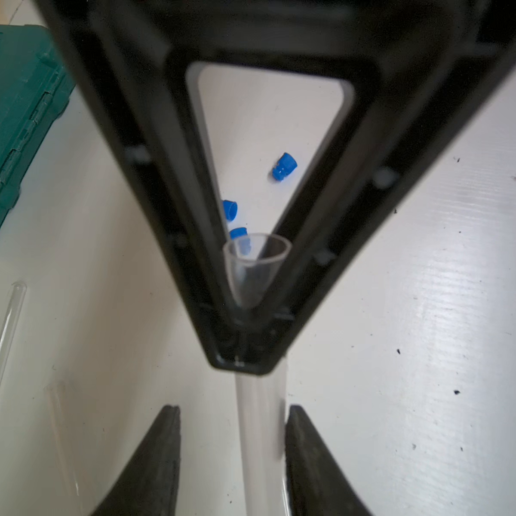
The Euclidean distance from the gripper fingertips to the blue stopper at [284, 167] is 21.2cm.
